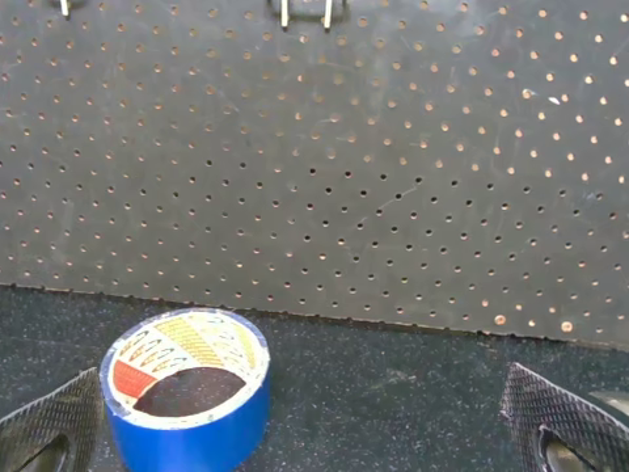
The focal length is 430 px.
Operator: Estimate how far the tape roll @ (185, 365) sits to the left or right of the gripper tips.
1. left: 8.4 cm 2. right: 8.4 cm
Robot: 1. left: 8.4 cm
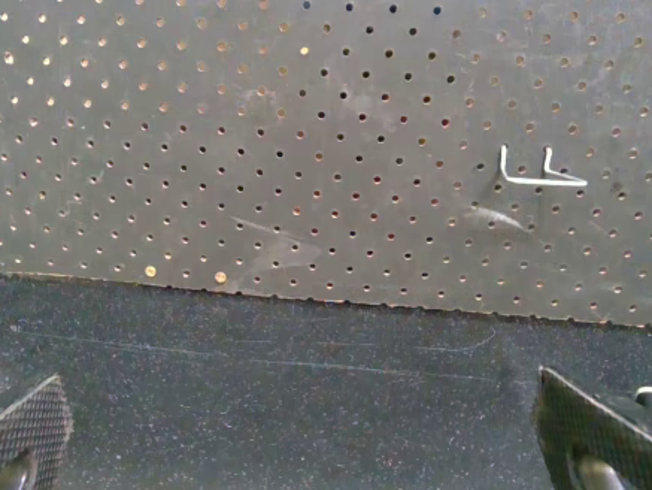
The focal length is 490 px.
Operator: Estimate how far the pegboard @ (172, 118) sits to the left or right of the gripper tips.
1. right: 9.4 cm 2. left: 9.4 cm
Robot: 2. left: 9.4 cm
